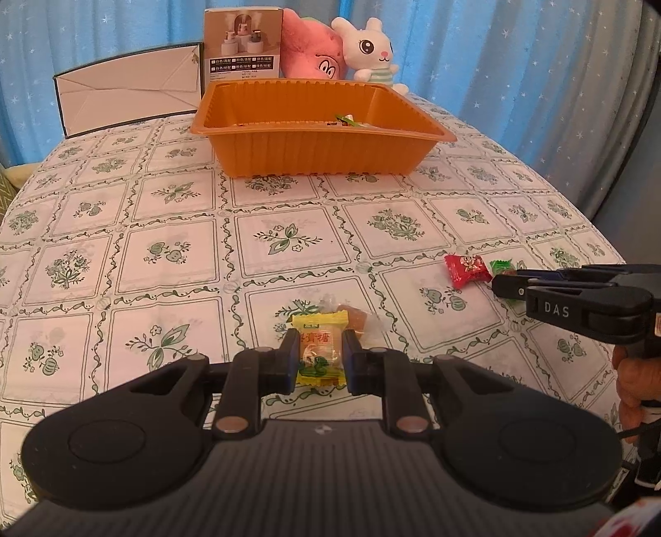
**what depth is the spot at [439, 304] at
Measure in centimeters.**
22.1 cm

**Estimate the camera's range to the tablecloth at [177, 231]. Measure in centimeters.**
24.7 cm

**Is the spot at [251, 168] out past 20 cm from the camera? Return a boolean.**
True

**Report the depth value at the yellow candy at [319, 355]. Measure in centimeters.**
14.6 cm

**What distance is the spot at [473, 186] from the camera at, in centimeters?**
36.5 cm

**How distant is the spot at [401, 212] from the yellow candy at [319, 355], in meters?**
0.195 m

